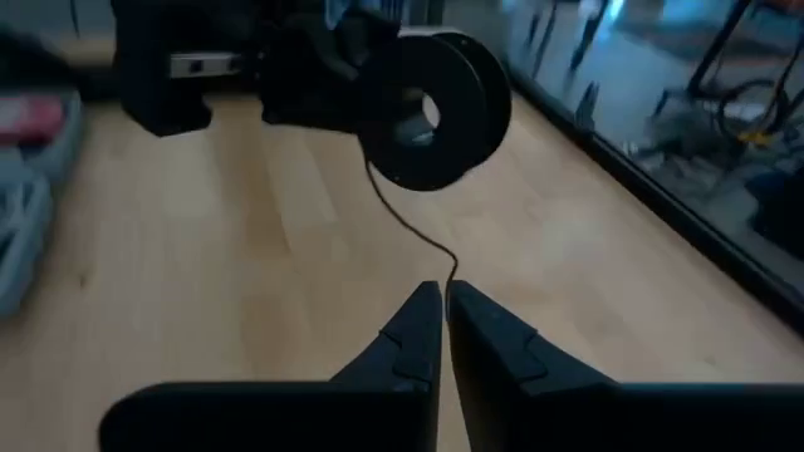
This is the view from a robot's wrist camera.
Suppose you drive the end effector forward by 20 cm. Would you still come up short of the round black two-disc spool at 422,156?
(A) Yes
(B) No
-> (B)
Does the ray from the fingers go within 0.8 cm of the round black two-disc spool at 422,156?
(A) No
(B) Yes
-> (A)
